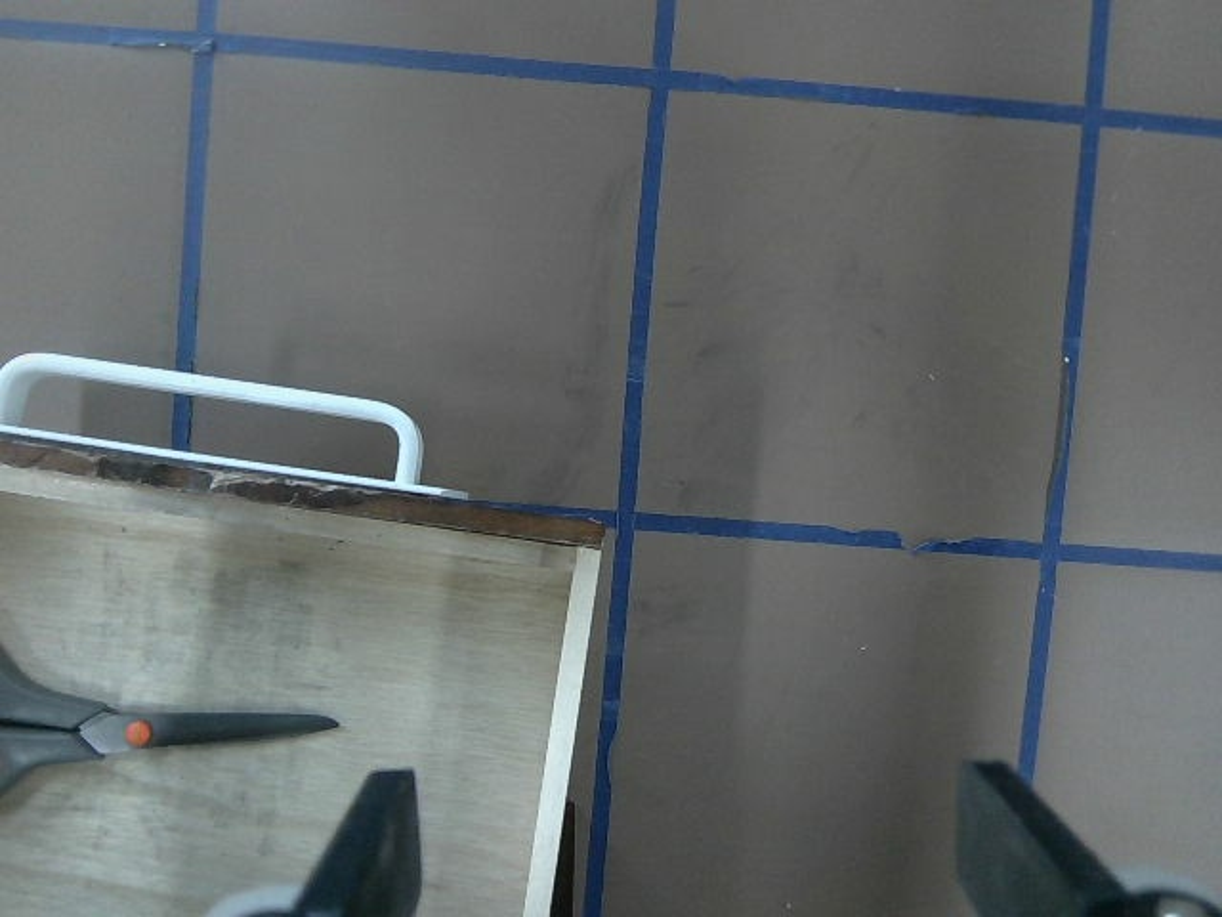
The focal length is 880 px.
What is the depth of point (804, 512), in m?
0.493
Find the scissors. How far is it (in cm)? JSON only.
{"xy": [48, 726], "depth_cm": 34.5}
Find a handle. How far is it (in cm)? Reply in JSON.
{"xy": [23, 371], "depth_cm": 34.0}
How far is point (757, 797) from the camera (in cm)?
50.1
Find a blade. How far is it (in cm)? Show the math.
Pixel: (111, 734)
Endpoints: (81, 733), (304, 733)
Size in pixels = 304 − 81 = 223 px
Physical size ≈ 8.6 cm
Distance from the camera = focal length × physical size ÷ size in pixels = 880 × 8.6 ÷ 223 = 33.9 cm
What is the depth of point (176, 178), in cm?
47.6
